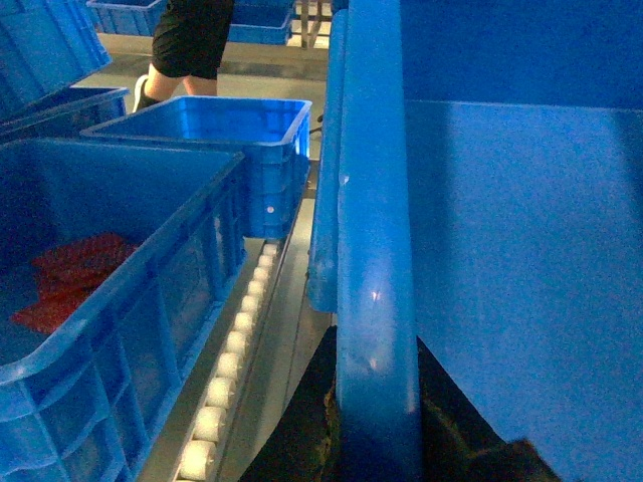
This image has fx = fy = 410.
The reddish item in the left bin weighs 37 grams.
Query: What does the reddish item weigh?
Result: The reddish item weighs 37 grams.
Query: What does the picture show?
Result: Several large blue bins stand near a row of pale rollers, with a reddish item in the left bin and a person's legs in the background.
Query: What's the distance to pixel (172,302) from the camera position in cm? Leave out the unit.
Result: 36.8
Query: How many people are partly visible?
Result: One person.
